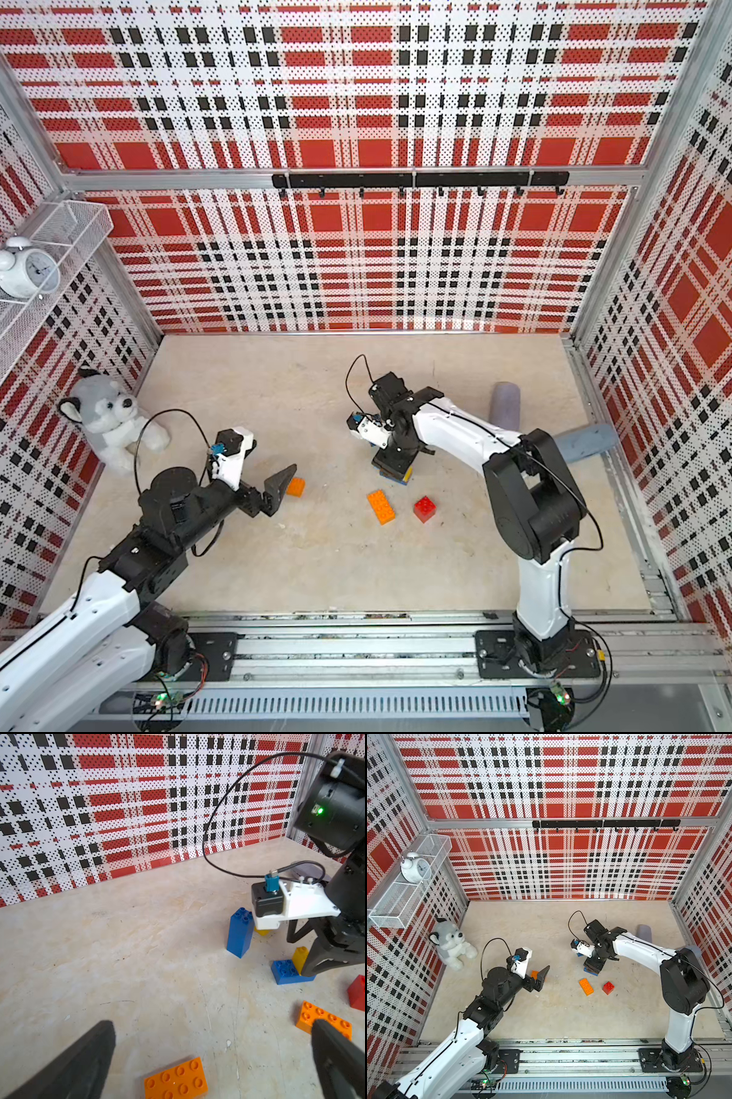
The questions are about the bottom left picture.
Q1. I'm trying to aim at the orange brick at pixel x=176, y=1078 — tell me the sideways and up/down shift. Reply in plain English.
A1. To face the orange brick at pixel x=176, y=1078 head-on, the hand should translate 0.037 m left and 0.160 m down.

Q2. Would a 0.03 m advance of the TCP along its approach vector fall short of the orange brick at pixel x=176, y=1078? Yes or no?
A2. Yes

